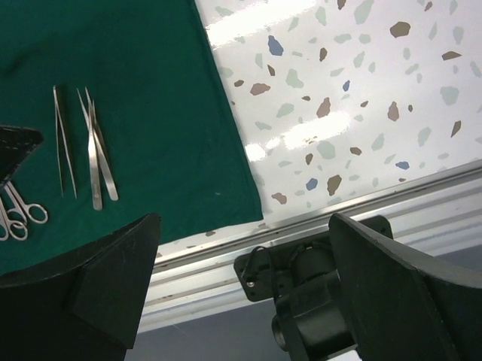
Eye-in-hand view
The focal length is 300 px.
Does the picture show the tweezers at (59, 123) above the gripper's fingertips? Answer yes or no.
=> yes
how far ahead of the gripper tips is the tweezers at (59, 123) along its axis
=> around 0.182 m
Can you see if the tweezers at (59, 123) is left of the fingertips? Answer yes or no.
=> yes
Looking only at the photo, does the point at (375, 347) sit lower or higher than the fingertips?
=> lower
